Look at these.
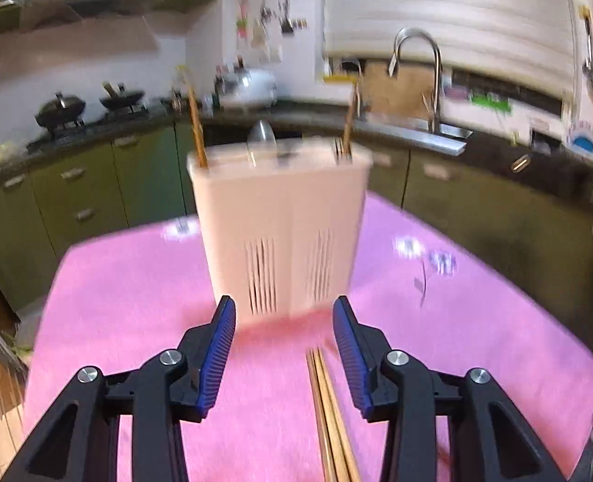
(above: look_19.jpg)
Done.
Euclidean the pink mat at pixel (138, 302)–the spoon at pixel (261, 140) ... 22 cm
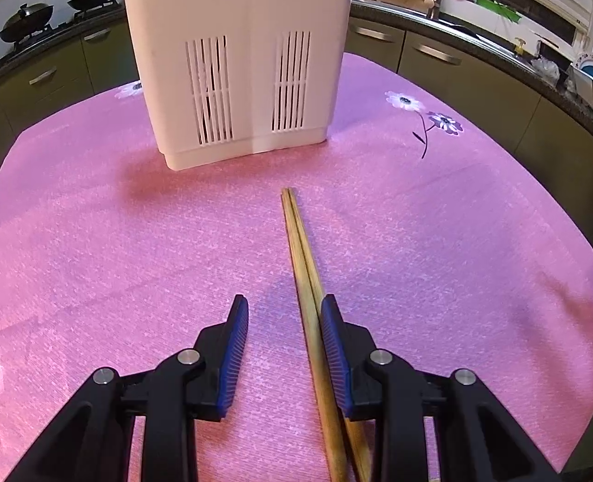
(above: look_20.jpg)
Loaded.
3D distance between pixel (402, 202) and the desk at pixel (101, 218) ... 21 cm
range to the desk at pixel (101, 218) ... 16 cm
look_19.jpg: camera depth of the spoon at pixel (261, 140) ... 25 cm
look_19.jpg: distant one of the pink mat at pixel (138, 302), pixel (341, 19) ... pixel (341, 19)
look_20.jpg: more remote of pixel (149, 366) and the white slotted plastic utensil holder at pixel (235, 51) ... the white slotted plastic utensil holder at pixel (235, 51)
